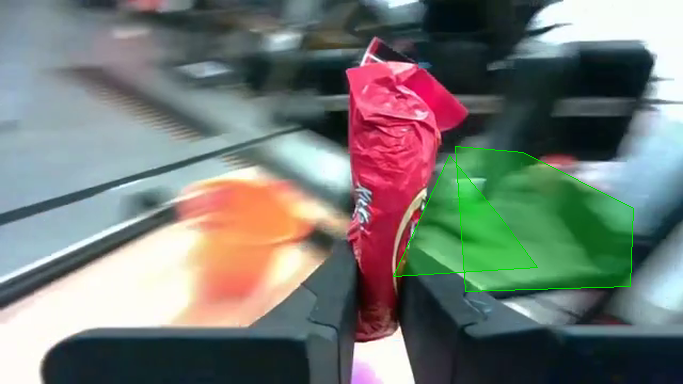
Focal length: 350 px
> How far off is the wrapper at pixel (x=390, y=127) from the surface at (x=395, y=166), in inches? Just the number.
0.4
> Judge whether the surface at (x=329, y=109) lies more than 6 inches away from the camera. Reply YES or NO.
YES
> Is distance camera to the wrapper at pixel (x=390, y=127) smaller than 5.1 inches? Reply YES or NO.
YES
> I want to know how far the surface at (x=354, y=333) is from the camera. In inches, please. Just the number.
3.4
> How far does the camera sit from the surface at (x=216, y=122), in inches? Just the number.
135.1
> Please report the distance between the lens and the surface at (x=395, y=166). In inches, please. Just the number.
3.3
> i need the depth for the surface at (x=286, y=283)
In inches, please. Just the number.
23.4
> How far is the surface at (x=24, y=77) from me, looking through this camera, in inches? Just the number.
104.9
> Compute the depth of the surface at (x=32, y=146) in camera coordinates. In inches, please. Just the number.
78.8
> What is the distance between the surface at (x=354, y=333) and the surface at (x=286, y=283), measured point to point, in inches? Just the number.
20.9
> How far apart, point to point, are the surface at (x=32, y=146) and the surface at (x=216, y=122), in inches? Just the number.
62.8
